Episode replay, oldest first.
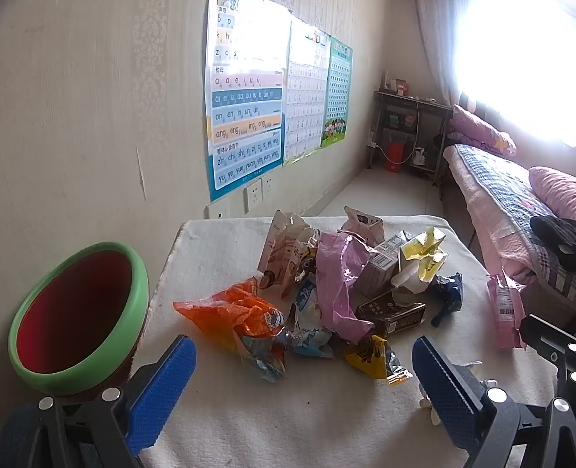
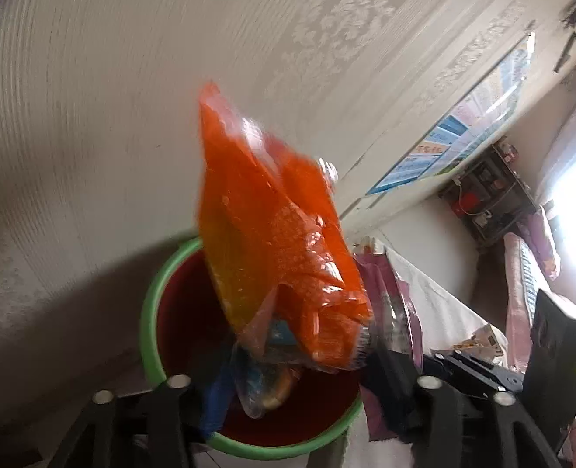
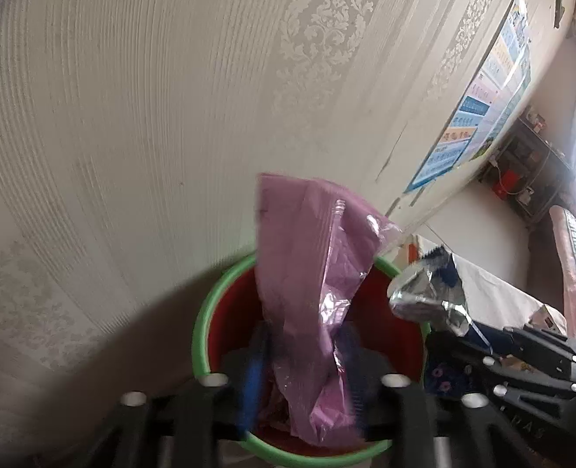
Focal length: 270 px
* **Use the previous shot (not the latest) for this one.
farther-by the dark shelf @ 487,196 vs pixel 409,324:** 179 centimetres
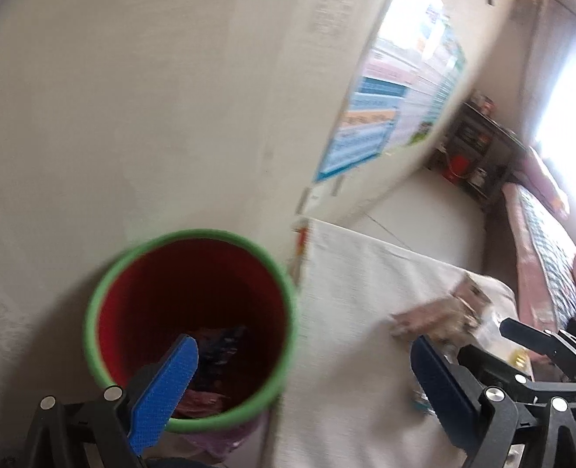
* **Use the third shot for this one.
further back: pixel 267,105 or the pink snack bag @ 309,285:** pixel 267,105
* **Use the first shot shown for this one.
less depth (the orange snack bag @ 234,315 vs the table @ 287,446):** the table
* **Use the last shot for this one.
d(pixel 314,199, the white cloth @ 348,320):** 43 centimetres
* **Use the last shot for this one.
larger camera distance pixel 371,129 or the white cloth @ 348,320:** pixel 371,129
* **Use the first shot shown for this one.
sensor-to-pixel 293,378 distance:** 23 centimetres
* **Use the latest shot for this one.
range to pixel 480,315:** 34 centimetres
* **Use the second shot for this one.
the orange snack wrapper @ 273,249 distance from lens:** 9 centimetres
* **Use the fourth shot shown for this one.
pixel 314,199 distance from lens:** 71 centimetres
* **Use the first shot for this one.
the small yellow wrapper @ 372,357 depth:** 22 centimetres
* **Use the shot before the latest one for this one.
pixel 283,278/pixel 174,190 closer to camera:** pixel 283,278
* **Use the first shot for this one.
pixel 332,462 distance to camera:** 16 centimetres
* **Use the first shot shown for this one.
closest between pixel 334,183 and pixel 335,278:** pixel 335,278
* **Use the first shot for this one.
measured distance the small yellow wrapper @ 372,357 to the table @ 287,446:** 11 centimetres
